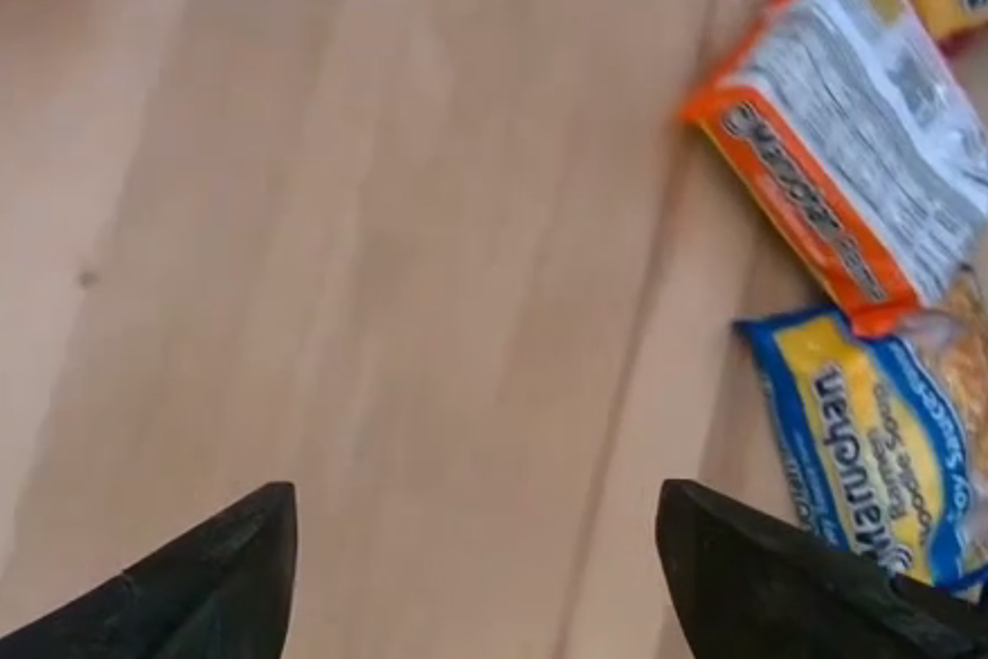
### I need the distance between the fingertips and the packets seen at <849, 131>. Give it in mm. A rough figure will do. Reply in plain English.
Estimated at 254 millimetres.

